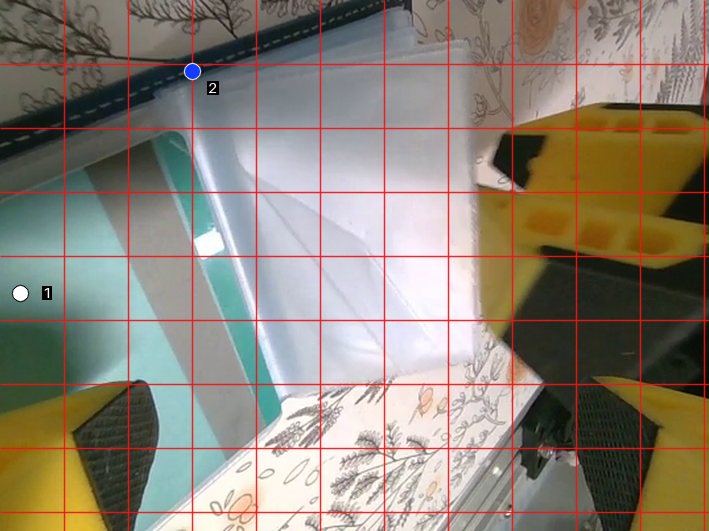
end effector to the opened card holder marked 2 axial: 4.1 cm
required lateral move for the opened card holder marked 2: left
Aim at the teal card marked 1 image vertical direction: up
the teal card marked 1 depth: 8.7 cm
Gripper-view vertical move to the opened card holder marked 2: up
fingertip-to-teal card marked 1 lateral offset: 5.9 cm to the left
